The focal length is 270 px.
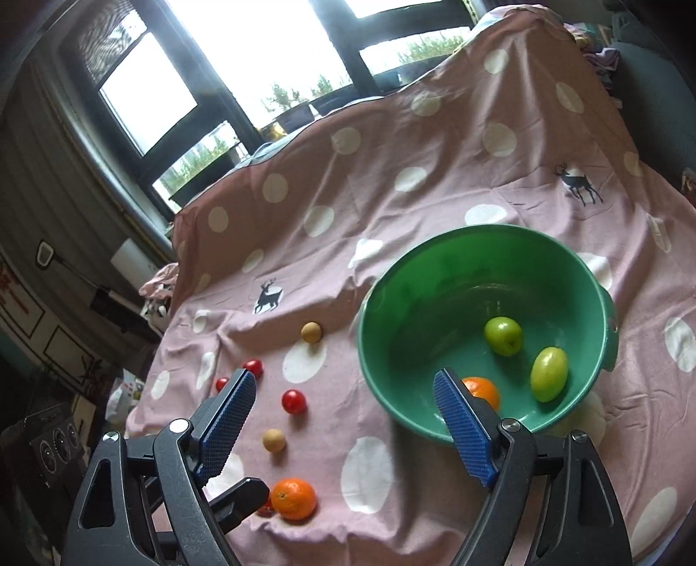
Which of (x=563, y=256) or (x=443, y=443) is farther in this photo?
(x=563, y=256)

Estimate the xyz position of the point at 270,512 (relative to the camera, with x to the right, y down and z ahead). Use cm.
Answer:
(-7.5, 20.9, 19.3)

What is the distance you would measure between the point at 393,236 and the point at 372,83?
38.04 inches

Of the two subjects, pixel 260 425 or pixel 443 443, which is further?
pixel 260 425

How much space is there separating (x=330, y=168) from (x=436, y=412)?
499mm

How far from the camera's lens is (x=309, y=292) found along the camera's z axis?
0.411m

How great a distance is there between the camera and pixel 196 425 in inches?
2.75

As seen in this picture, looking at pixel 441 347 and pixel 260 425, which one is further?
pixel 260 425

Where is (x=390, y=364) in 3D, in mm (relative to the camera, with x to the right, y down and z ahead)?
(40, 60, 241)

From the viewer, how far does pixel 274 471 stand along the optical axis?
0.242 metres

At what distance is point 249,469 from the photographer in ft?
0.836

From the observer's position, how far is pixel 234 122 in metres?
0.931

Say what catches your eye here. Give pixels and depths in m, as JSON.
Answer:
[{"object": "orange", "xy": [294, 497], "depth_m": 0.182}]

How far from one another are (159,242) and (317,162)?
1.002 metres

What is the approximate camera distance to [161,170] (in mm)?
1034

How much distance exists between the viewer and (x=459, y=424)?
0.082 meters

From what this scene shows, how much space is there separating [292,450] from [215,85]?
1.309 m

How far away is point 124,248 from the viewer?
89.7cm
